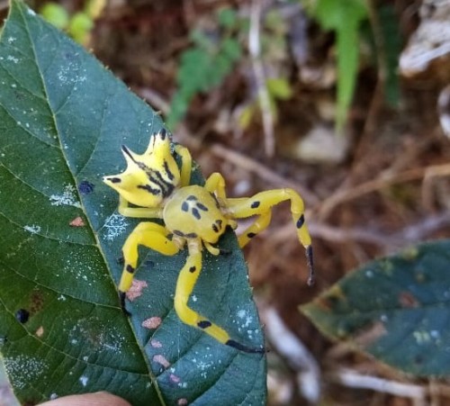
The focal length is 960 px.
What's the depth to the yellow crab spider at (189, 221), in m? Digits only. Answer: 0.088
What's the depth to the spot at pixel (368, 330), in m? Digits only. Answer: 0.096
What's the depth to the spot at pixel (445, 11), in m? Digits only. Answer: 0.095
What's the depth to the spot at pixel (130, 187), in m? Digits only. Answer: 0.084
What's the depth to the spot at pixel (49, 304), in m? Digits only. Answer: 0.079
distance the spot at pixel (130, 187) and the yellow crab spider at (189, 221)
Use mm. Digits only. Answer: 7
